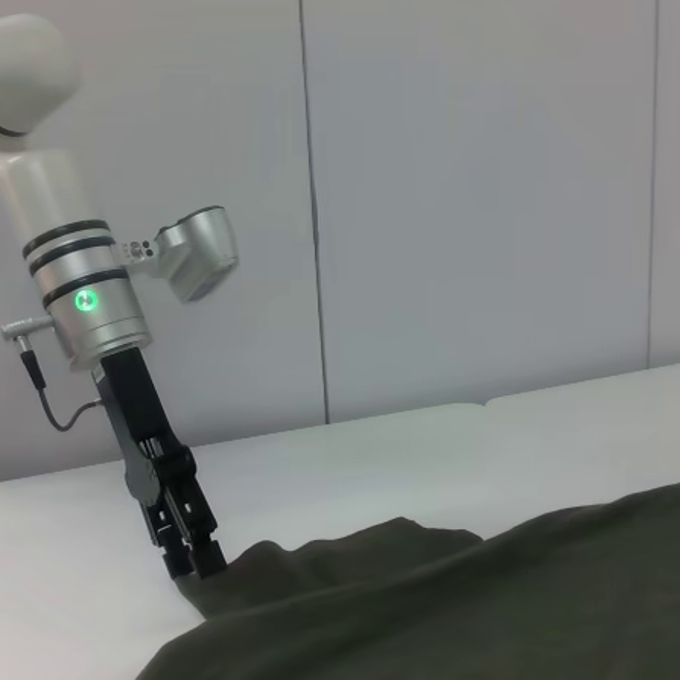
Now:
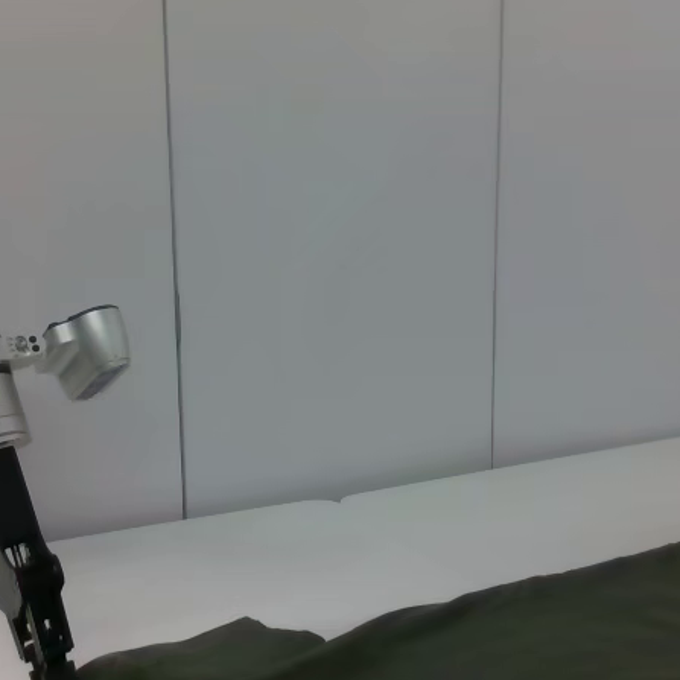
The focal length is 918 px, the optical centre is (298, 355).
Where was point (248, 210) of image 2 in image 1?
[384, 103]
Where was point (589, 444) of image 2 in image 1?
out of view
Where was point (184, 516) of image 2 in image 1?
[327, 421]
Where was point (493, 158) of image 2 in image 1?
[650, 31]
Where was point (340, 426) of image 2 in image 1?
[483, 328]
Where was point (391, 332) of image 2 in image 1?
[537, 227]
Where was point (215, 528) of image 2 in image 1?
[359, 432]
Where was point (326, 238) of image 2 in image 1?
[466, 128]
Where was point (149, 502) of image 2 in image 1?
[292, 408]
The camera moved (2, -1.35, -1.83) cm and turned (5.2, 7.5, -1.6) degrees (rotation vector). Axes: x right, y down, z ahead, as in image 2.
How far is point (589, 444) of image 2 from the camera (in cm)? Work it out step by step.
Same point in image 1: out of view, so can't triangulate
Estimated depth ~ 118.2 cm
